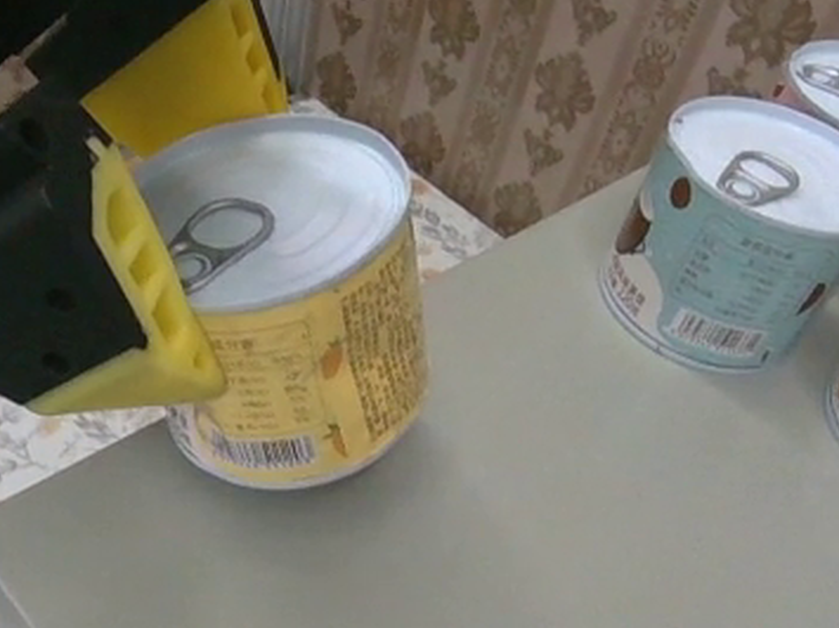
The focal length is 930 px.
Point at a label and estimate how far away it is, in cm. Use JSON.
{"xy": [327, 376], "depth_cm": 21.0}
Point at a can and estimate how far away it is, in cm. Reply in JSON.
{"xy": [764, 204], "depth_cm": 28.3}
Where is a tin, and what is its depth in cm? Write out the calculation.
Position in the image: (280, 211)
Opposite edges: (265, 118), (315, 485)
Apparent size = √((315 − 265)² + (485 − 118)²) = 370 px
Actual size ≈ 9.4 cm
Distance = focal length × actual size / apparent size = 930 × 9.4 / 370 = 23.6 cm
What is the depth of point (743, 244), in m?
0.283
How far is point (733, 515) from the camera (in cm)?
27.6
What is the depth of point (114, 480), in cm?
25.4
